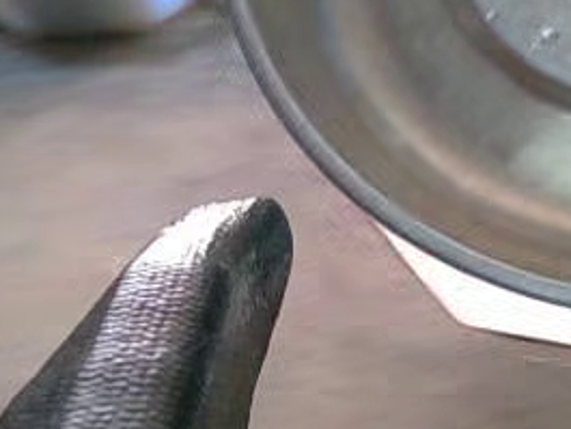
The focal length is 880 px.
Input: Would you say the spot at column 481, row 240 is behind the spot at column 65, row 414, depth-wise, from the camera's view? Reply YES or NO.
Output: YES
Input: Please identify which of the spot at column 110, row 126 and the spot at column 78, row 361 is nearest the camera.
Output: the spot at column 78, row 361
Input: I need to know which is nearer the camera, the spot at column 190, row 100 or the spot at column 335, row 24.
Output: the spot at column 335, row 24
Input: In this picture, how far from the camera is the spot at column 378, row 173?
Output: 156 mm
Input: Straight-line distance, the spot at column 378, row 173 to the spot at column 110, row 126?
Output: 253 mm
